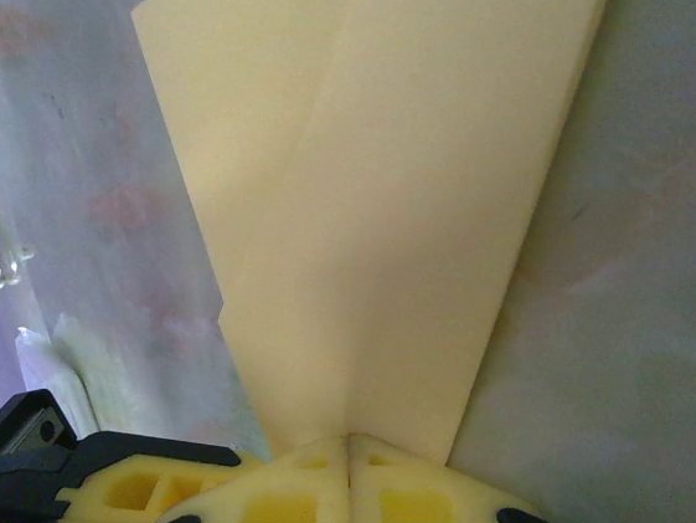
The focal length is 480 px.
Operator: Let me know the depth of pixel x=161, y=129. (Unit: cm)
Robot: Roughly 11.1 cm from the viewpoint.
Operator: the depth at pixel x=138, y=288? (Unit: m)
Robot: Approximately 0.156 m.
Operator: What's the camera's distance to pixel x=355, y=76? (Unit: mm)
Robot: Approximately 63 mm.
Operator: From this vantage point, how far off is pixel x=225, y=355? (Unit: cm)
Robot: 12.5 cm, roughly.
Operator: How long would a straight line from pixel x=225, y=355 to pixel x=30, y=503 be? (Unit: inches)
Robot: Around 2.0 in, point to point.
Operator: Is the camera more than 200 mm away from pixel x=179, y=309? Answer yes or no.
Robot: no
